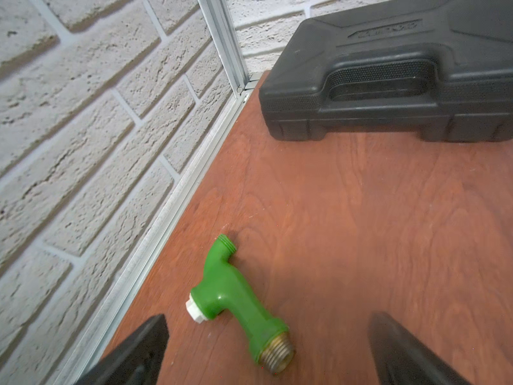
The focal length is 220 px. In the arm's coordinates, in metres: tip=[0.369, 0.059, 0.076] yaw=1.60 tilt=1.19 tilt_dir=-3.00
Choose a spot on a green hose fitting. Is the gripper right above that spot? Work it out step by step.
Green hose fitting: pixel (233, 299)
Going straight down, the gripper lands at: (297, 346)
Offset right in the image ≈ -0.044 m
Offset up in the image ≈ 0.028 m
Image right, in the arm's axes = (cos(yaw), sin(yaw)) = (cos(1.60), sin(1.60)) = (-0.029, 1.000)
Image up, in the arm's axes = (-sin(yaw), cos(yaw)) = (-1.000, -0.029)
Move = offset right × image right + offset up × image up = -0.044 × (-0.029, 1.000) + 0.028 × (-1.000, -0.029) = (-0.027, -0.045) m
Goal = tip + move = (0.369, 0.059) + (-0.027, -0.045) = (0.342, 0.014) m
Distance to move = √((-0.027)² + (-0.045)²) = 0.052 m
Lined up (within 0.02 m)? 0.052 ≥ 0.02, so no
